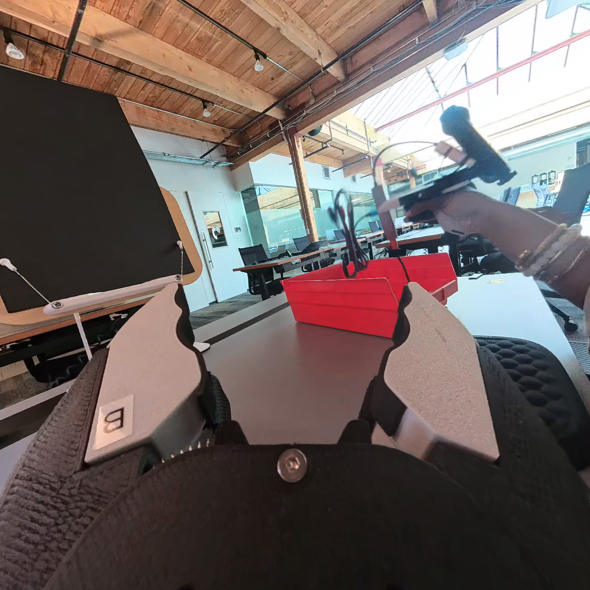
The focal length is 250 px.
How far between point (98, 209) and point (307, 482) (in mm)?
590

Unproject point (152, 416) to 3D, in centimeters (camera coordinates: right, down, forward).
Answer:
(-3.6, 3.1, 6.2)

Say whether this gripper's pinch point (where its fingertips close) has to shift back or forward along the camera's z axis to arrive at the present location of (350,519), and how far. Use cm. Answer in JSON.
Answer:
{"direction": "back", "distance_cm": 10.1}

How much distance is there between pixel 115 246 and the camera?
46.2 centimetres

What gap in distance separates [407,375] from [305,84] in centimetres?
439.4

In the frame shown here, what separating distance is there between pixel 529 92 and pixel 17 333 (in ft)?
23.222

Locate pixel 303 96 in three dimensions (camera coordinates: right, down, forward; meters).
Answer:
(0.144, -3.503, 4.365)

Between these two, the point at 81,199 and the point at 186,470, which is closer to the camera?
the point at 186,470

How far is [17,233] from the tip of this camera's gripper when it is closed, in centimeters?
49.1

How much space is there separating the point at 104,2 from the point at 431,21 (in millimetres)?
3634

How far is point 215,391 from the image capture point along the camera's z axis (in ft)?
1.085

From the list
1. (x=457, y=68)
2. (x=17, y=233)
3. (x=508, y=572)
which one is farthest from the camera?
(x=457, y=68)

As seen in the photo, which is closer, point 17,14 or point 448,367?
point 448,367

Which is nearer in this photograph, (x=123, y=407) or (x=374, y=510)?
(x=374, y=510)

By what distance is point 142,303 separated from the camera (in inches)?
63.22

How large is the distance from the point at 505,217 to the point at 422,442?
403 millimetres

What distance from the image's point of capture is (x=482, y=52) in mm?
3973

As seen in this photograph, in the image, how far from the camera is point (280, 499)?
4.5 cm

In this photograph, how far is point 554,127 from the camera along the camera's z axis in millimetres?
4192

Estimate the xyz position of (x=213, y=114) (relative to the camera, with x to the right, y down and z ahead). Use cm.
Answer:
(-146.7, -326.5, 446.9)

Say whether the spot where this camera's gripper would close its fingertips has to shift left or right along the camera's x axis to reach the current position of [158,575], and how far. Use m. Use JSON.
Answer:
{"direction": "left", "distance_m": 0.020}

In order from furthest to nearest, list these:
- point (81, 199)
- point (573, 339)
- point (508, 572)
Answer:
point (573, 339)
point (81, 199)
point (508, 572)

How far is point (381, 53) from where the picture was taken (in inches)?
140.94

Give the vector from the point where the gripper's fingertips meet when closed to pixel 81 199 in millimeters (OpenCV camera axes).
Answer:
(-386, -163, 305)

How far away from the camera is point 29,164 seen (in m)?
0.414

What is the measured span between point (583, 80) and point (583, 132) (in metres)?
0.753

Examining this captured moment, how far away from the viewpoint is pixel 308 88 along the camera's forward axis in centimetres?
424.5
